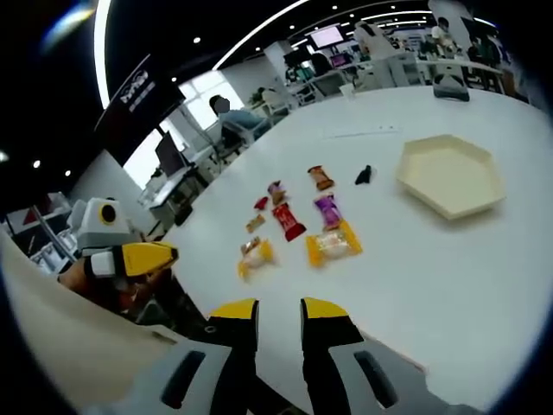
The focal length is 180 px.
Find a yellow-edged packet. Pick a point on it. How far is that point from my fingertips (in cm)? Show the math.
Where the fingertips would meet: at (294, 289), depth ~ 12.8 cm
Yellow-edged packet: at (334, 244), depth ~ 23.4 cm
Forward = object depth - fingertip depth = 23.4 - 12.8 = 10.6 cm
Right of the fingertips ~ 6.2 cm
Down from the fingertips ~ -1.6 cm
Straight-line distance = sqrt(forward**2 + right**2 + down**2) = sqrt(10.6**2 + 6.2**2 + (-1.6)**2) = 12.4 cm
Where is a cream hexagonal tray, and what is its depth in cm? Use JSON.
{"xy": [429, 164], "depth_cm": 24.3}
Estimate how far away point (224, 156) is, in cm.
246.3
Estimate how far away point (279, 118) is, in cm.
206.1
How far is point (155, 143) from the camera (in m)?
3.397
